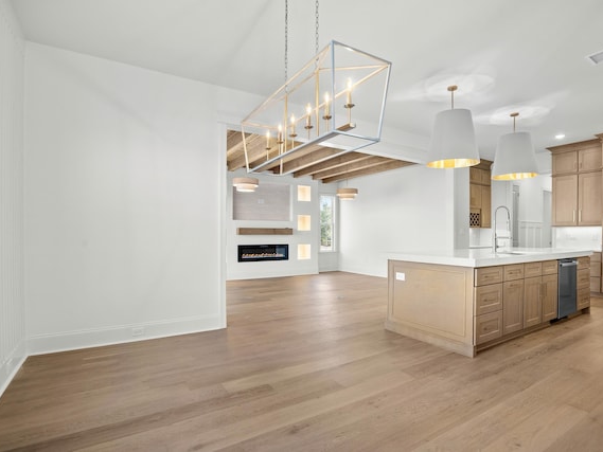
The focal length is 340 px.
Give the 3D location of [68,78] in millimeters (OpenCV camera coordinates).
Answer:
(-2317, -1463, 3367)

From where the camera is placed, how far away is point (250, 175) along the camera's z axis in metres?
8.62

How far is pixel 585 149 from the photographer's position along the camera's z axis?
6414 millimetres

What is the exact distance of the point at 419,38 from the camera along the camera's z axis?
3.07m

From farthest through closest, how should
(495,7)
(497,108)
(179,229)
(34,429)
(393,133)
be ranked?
1. (393,133)
2. (497,108)
3. (179,229)
4. (495,7)
5. (34,429)

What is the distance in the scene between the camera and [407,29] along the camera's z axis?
2.95 m

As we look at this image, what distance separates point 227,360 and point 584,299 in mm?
4996

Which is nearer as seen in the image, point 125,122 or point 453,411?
point 453,411

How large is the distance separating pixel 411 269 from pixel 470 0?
8.23 ft

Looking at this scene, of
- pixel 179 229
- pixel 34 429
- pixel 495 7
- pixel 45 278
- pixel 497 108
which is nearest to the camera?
pixel 34 429

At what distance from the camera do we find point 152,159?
3.75 meters

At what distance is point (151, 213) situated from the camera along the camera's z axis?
3.75m

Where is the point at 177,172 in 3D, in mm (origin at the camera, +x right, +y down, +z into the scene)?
(-1424, -620, 3889)

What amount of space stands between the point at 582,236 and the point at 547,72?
15.3 feet

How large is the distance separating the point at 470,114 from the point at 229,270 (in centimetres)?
636

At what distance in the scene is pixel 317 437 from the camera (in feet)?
6.36

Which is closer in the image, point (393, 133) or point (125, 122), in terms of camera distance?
point (125, 122)

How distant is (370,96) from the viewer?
4.47 meters

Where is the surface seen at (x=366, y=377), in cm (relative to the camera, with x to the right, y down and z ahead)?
(52, 123, 274)

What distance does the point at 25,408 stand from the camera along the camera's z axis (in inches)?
88.8

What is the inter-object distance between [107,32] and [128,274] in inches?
92.2

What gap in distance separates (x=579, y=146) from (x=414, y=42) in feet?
17.8

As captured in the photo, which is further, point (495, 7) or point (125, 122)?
point (125, 122)
